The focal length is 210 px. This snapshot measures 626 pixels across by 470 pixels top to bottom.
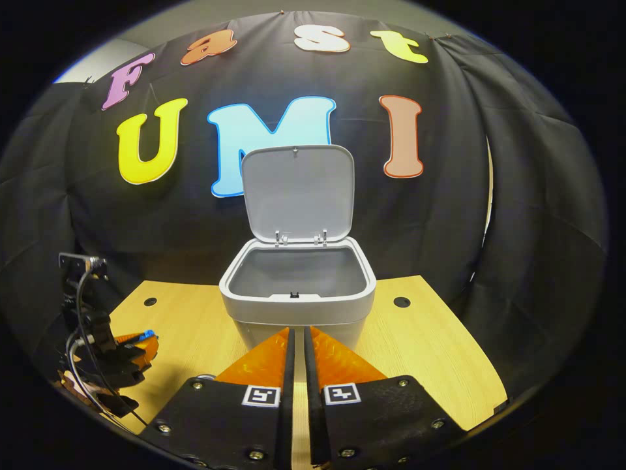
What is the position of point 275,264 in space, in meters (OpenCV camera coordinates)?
(-0.074, 0.067, 0.410)

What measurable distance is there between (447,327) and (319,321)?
439 mm

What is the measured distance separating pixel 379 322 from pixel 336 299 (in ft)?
1.211

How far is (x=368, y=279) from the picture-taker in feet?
0.823

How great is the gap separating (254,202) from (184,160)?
34.5 centimetres

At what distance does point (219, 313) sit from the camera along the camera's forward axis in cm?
52.6

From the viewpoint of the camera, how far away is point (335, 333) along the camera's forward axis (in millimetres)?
243

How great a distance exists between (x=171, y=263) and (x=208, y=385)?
71.1 centimetres

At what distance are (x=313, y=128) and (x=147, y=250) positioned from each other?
708mm

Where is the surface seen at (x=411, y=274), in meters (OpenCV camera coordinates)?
(0.370, 0.162, 0.707)

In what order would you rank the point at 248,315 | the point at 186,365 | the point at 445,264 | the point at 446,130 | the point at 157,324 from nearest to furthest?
the point at 248,315
the point at 186,365
the point at 157,324
the point at 446,130
the point at 445,264

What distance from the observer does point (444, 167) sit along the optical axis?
55.0 centimetres

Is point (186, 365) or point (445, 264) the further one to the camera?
point (445, 264)

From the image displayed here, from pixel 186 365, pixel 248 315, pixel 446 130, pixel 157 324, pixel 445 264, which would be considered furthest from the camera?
pixel 445 264

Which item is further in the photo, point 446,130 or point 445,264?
point 445,264

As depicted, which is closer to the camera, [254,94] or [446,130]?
[254,94]

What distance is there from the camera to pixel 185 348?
375 mm

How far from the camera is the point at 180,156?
0.479m

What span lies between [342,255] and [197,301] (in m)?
0.501

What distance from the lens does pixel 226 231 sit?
1.880 ft

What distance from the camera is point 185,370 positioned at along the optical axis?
30.7 cm

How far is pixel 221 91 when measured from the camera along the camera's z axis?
0.426 meters

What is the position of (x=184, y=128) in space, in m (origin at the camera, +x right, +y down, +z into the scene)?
(-0.364, -0.358, 0.450)
